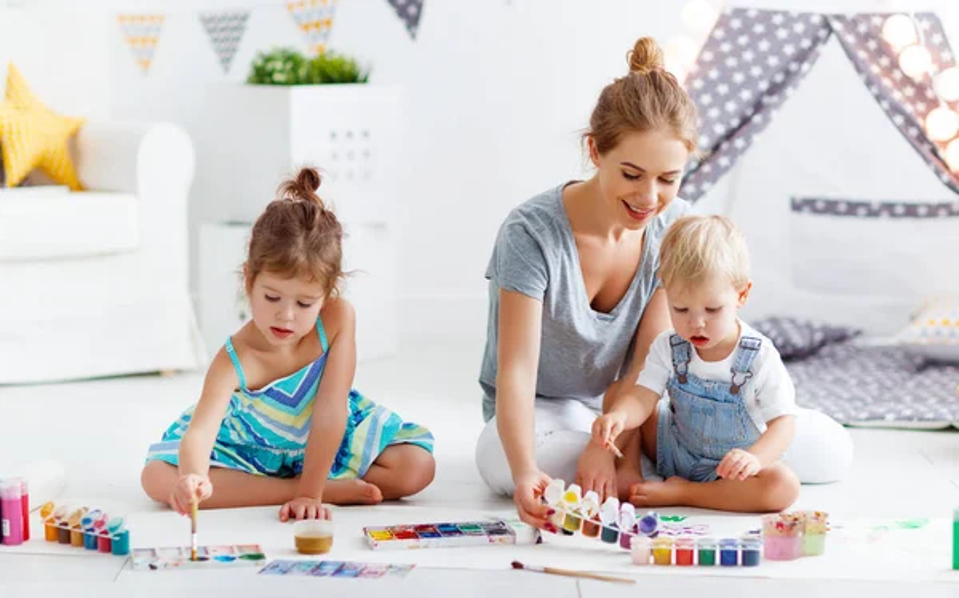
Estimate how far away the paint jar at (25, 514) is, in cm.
262.6
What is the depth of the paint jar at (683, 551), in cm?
251.4
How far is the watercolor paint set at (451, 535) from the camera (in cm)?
261.8
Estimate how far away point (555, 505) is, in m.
2.58
